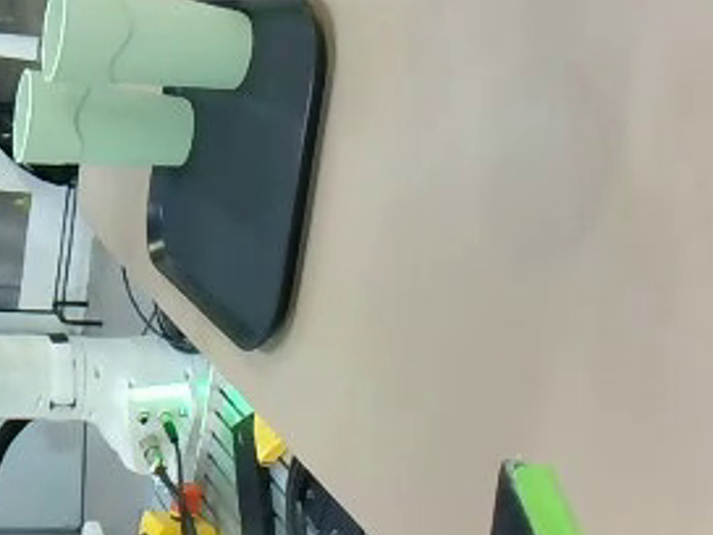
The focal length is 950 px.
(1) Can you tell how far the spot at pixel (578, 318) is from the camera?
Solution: 41.3 centimeters.
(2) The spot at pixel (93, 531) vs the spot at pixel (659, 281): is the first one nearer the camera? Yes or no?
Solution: No.
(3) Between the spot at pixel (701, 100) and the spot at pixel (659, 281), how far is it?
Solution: 7.3 centimeters.
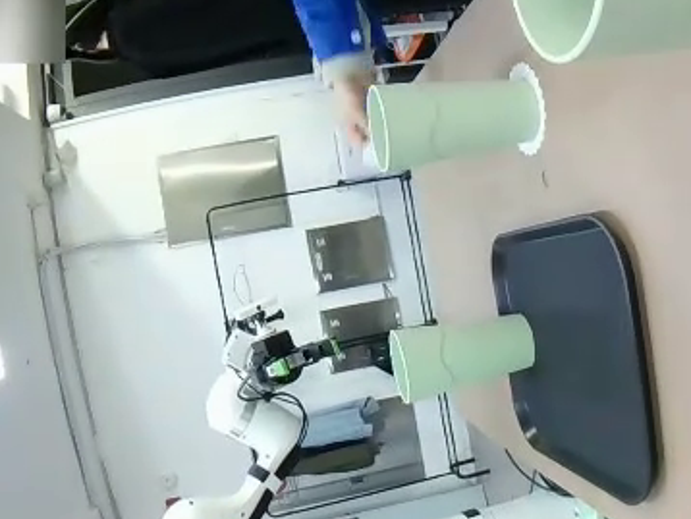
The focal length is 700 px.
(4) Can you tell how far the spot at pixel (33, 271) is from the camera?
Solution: 396.4 centimeters.
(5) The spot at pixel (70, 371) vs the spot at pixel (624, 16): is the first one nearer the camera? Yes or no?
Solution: No.
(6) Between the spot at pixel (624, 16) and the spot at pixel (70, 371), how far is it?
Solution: 428.8 centimeters.
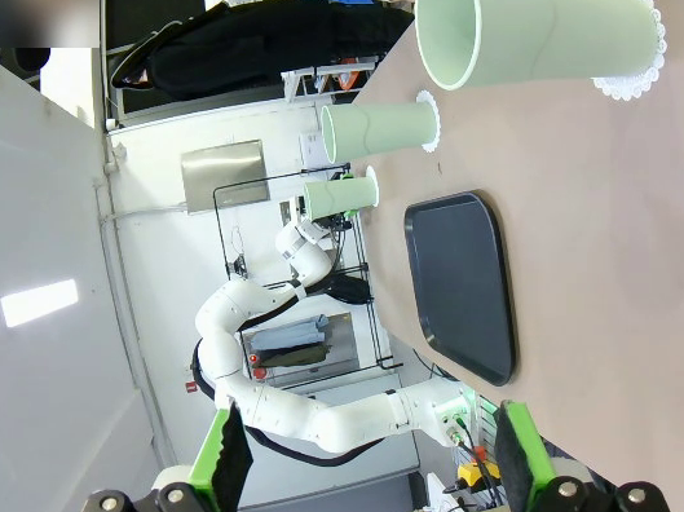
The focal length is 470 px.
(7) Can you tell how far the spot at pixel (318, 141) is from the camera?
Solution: 447.6 centimeters.
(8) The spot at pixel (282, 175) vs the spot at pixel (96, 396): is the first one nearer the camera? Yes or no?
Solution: No.
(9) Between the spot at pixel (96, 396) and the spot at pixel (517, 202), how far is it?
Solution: 347.5 centimeters.
